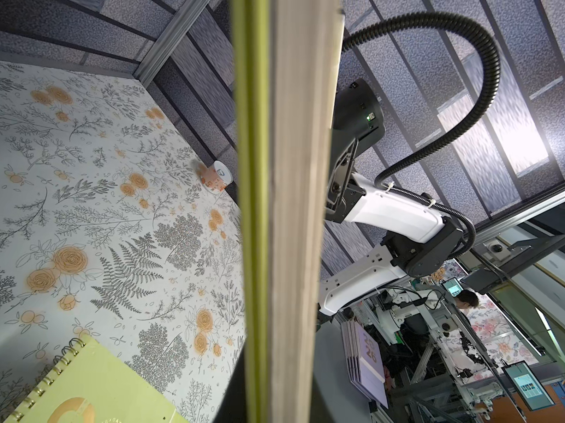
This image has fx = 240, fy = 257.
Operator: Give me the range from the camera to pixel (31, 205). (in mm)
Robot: Approximately 308 mm
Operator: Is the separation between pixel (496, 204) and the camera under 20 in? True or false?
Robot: False
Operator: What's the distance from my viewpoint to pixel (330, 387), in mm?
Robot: Approximately 678 mm
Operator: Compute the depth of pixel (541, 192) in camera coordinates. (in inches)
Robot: Approximately 28.6 in
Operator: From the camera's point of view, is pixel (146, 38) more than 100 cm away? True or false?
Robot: False
